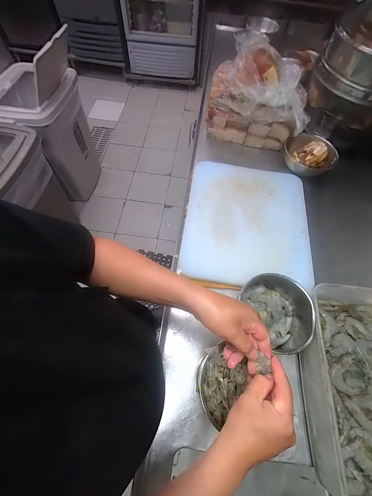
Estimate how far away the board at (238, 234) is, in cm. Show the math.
Edge pixels: (178, 254), (311, 254)
Real size: about 37.8 cm
Apparent size = 311 - 178 = 133 px
Focal length: about 220 px
Distance from the camera = focal length * real size / apparent size = 220 * 37.8 / 133 = 62.5 cm
